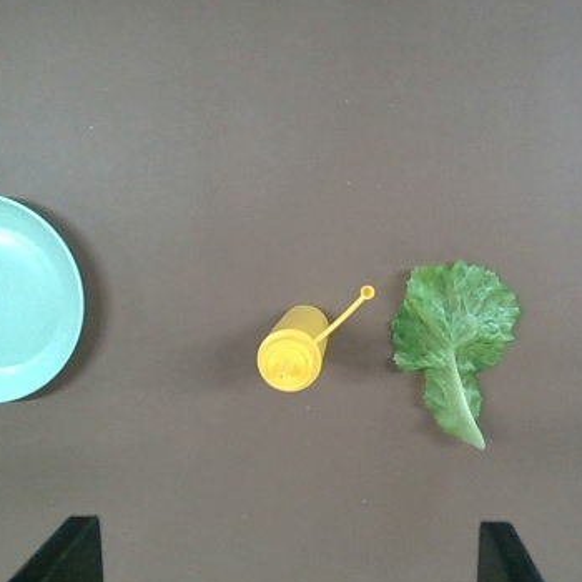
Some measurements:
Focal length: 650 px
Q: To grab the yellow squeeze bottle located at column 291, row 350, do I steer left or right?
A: left
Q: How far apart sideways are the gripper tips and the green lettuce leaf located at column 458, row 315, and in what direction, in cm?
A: right: 12.5 centimetres
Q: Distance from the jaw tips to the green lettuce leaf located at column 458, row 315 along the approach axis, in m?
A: approximately 0.431 metres
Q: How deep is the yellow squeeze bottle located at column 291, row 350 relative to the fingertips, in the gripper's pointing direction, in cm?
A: approximately 30.2 centimetres
